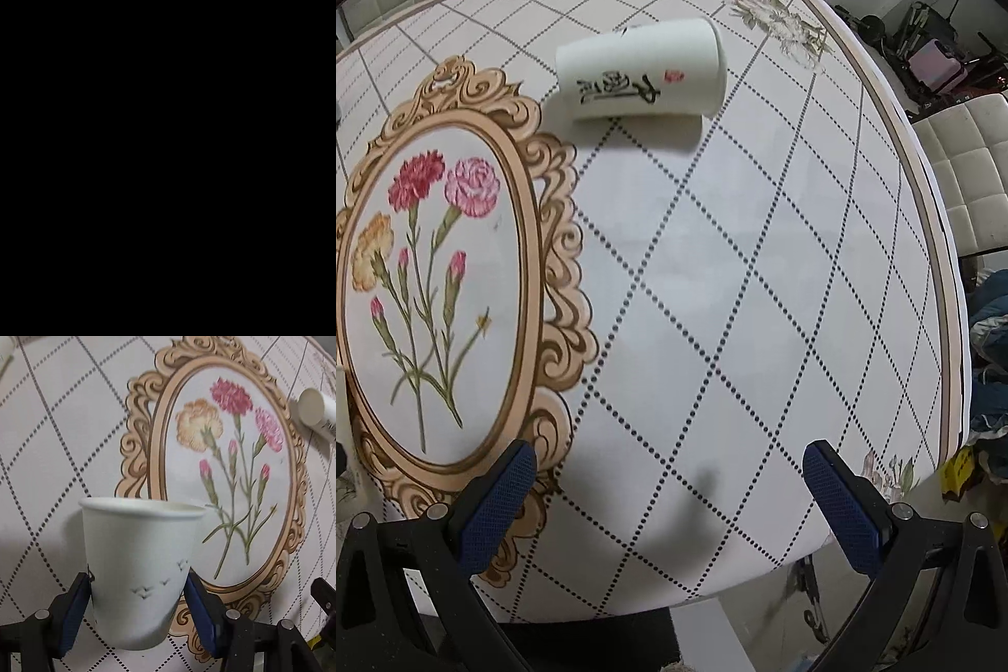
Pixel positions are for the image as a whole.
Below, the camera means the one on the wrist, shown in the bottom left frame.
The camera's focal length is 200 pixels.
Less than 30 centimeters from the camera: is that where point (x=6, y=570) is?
Yes
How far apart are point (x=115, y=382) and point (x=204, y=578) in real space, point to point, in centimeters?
17.4 centimeters
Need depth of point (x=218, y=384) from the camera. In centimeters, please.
15.3 centimeters
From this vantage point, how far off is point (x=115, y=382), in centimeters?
13.2 centimeters
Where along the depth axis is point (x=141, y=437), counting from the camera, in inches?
5.4 inches
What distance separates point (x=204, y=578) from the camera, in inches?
5.9 inches
